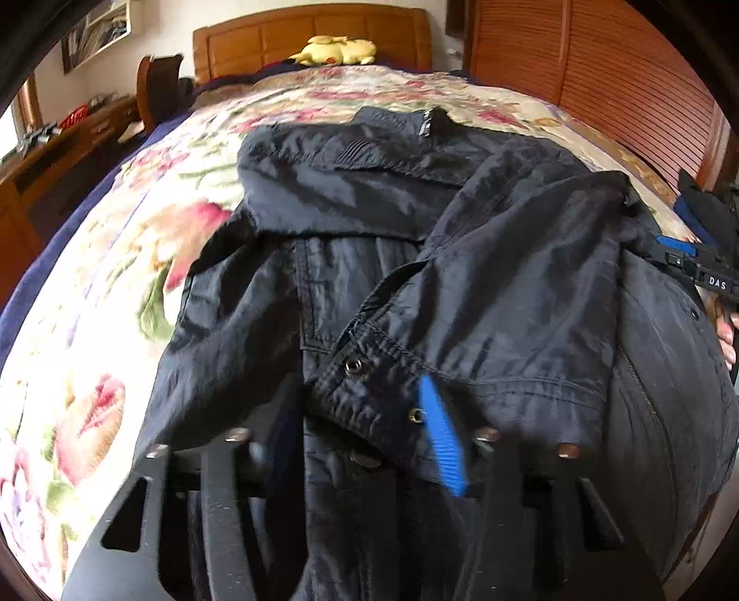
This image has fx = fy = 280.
**i need the depth for the snap-buttoned sleeve cuff at pixel x=370, y=384
Reply in plain English.**
The range from the camera to the snap-buttoned sleeve cuff at pixel x=370, y=384 is 11.6 cm.

**Now determine: point x=153, y=343 or point x=142, y=171, which is farther from the camera? Reply in plain English.**
Looking at point x=153, y=343 and point x=142, y=171, the one further back is point x=142, y=171.

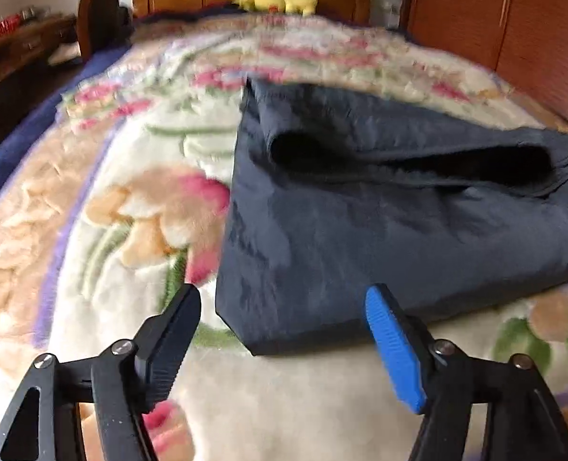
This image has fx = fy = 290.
**i need the depth for the floral bed at pixel x=109, y=201
Reply in plain English.**
The range from the camera to the floral bed at pixel x=109, y=201 is 24.3 cm.

**Now determine: point x=47, y=219 or point x=416, y=335, which is farther from the camera? Reply in plain English.**
Looking at point x=47, y=219 and point x=416, y=335, the one further back is point x=47, y=219.

